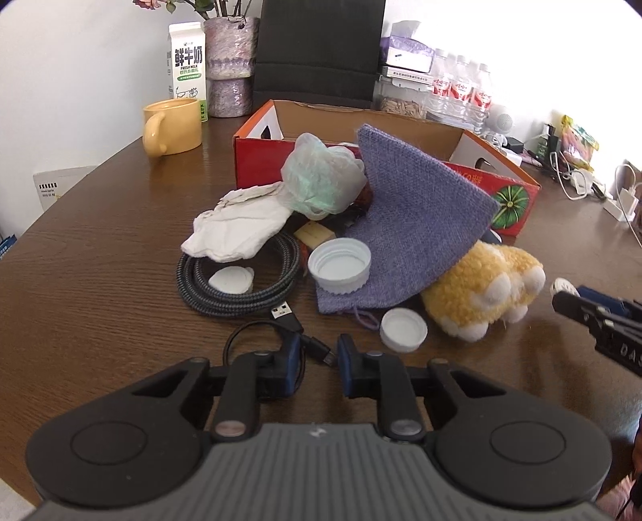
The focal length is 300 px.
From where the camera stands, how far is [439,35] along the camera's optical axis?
0.526 m

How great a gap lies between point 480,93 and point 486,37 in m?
0.176

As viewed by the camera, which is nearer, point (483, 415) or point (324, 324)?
point (483, 415)

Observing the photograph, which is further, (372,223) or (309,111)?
(309,111)

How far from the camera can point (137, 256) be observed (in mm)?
219

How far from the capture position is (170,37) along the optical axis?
406mm

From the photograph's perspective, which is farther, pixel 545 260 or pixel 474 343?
pixel 545 260

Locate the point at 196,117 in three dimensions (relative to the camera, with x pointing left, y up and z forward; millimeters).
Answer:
(189, 233, 395)

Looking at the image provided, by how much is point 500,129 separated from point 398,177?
27.14 inches

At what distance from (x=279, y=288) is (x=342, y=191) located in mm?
84

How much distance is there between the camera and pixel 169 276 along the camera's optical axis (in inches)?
8.14

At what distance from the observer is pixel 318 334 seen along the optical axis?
7.12 inches

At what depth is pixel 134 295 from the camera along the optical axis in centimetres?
18.9

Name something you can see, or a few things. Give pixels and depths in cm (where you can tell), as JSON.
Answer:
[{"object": "thin black cable", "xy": [316, 347]}, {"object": "yellow plush toy", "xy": [480, 293], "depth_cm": 15.3}, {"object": "milk carton", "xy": [186, 66], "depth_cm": 45.9}, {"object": "red cardboard box", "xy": [514, 200], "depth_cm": 27.2}, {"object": "braided cable coil", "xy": [232, 297]}, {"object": "yellow mug", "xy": [173, 127], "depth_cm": 37.0}]

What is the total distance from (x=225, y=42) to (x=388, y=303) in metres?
0.609

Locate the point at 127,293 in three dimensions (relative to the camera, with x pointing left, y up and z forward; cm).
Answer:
(14.1, -1.9, 18.9)

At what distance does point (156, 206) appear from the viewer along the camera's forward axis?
0.281m

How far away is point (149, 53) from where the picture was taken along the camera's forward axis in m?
0.548
